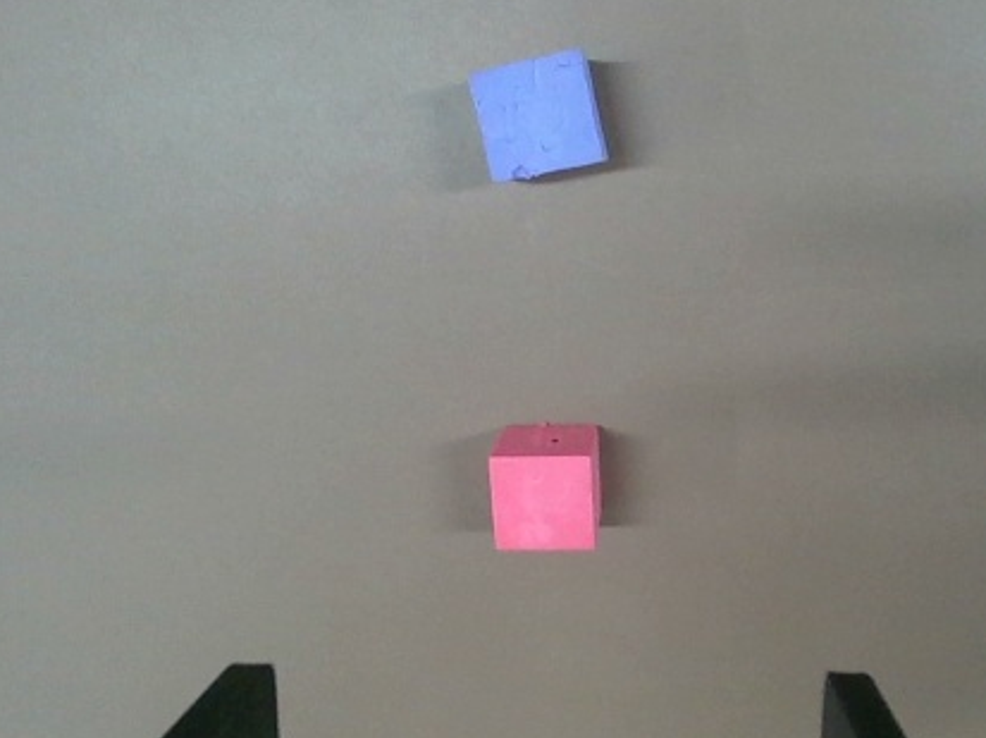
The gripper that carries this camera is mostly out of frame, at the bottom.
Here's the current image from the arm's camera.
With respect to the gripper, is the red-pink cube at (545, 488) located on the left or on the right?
Should be left.
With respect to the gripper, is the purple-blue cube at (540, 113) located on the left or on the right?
Should be left.
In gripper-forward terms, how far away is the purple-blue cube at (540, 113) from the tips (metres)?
Still 0.342 metres.
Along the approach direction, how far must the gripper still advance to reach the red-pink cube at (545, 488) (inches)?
It's 14.8 inches.
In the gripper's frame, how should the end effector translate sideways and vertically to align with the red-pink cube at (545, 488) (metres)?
Shift 0.028 metres to the left and 0.037 metres down.
